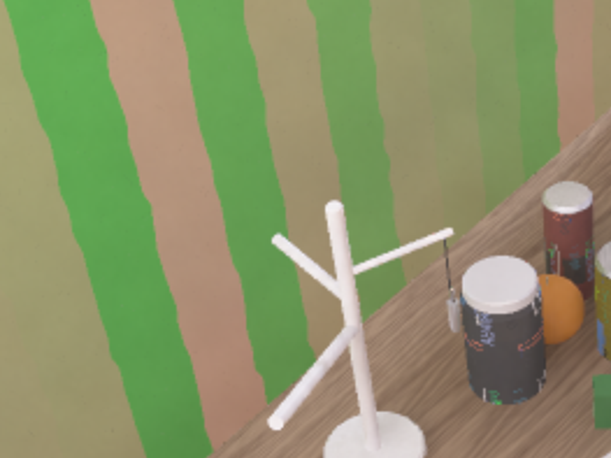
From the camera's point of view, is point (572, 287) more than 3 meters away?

no

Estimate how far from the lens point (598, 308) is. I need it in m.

In this image, the depth of point (598, 308) is roughly 1.46 meters.

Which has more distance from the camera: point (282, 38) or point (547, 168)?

Of point (547, 168) and point (282, 38), the more remote from the camera is point (547, 168).

